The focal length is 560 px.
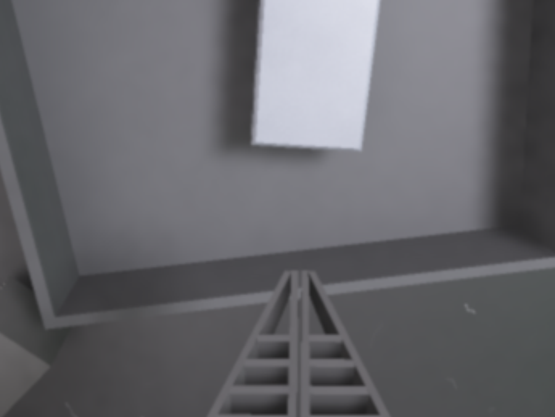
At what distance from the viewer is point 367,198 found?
243 millimetres

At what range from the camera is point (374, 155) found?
23.6cm

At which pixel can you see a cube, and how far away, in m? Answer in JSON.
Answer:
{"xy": [0, 351], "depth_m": 0.223}

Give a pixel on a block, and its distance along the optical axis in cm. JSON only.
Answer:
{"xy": [314, 53], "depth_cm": 19.2}

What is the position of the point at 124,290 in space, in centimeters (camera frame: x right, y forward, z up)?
(-6.2, 23.1, -3.3)

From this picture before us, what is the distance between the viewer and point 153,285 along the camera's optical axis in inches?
9.14

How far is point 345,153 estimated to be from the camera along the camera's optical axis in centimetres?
23.5

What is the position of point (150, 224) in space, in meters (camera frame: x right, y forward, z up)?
(-0.054, 0.241, -0.007)

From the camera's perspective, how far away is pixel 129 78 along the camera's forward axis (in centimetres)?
22.0

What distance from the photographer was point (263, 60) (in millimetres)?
192

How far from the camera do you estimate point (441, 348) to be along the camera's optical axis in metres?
0.28

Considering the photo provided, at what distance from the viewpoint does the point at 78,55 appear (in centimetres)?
21.6

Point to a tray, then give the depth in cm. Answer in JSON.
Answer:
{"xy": [166, 90], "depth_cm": 22.2}
